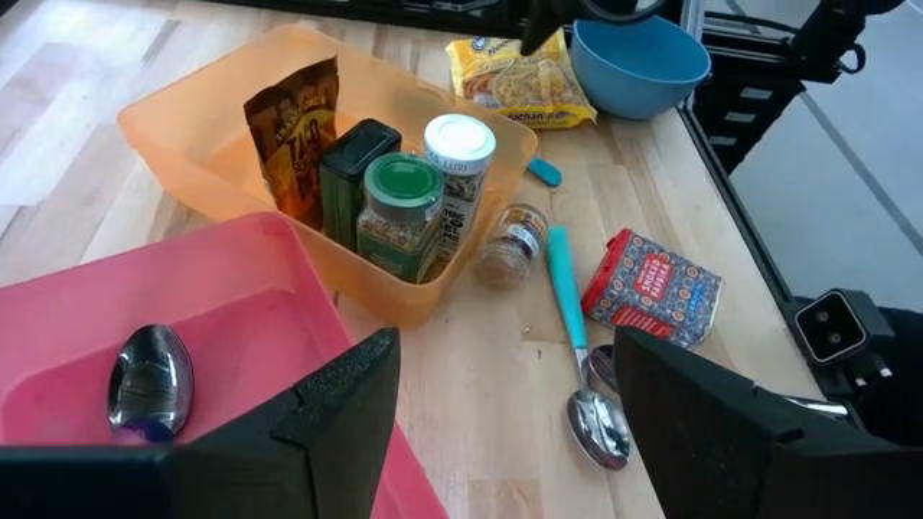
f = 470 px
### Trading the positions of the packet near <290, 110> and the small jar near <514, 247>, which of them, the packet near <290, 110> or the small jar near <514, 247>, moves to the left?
the small jar

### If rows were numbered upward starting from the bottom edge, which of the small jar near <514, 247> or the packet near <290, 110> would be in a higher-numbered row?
the packet

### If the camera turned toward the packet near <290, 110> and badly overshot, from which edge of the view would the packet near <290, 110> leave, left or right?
right

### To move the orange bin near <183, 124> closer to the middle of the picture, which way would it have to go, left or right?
right

